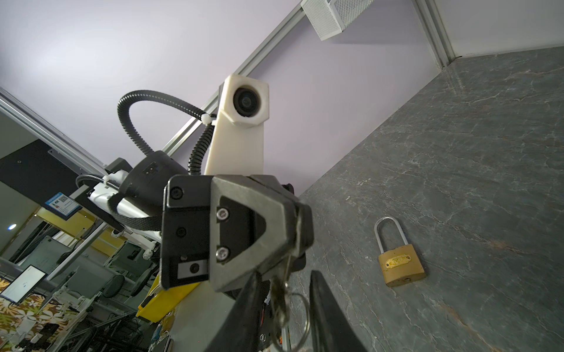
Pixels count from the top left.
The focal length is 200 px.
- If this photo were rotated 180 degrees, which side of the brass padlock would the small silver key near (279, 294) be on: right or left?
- right
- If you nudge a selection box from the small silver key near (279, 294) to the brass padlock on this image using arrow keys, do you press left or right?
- right
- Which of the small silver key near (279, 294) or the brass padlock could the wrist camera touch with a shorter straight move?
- the small silver key
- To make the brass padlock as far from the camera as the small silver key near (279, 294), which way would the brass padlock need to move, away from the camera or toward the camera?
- toward the camera
